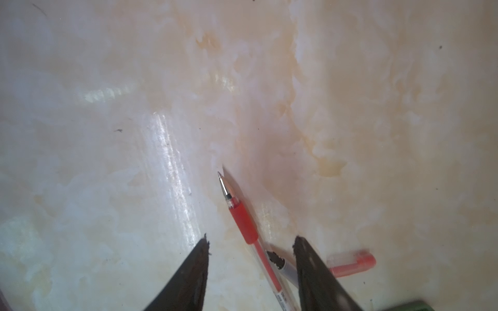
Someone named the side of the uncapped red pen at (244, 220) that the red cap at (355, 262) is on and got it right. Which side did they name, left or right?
right

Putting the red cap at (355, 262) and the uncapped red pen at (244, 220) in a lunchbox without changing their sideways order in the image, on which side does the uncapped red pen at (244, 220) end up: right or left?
left

